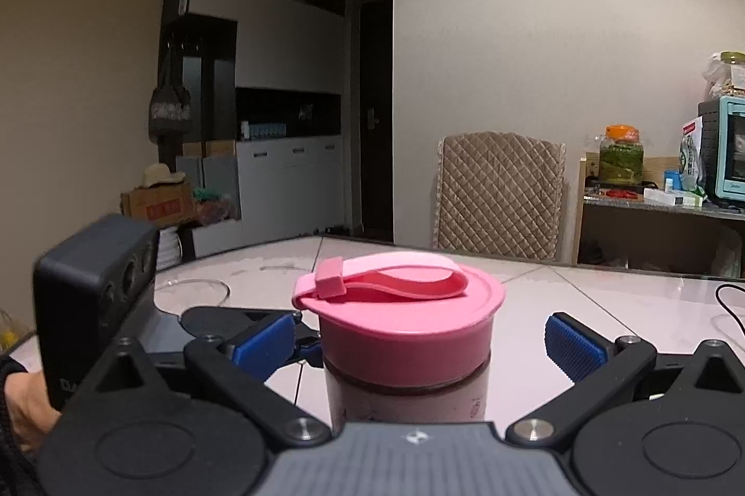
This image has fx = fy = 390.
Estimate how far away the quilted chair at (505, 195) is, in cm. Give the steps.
Real size ≈ 41.0 cm
Edge pixels: (437, 191), (561, 200)
Size in the image = √((561 − 437)² + (200 − 191)²) = 124 px
Depth = focal length × real size ÷ size in the image = 390 × 41.0 ÷ 124 = 129.0 cm
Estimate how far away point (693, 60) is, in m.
0.991
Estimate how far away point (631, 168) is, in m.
1.048
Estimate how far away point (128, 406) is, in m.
0.050
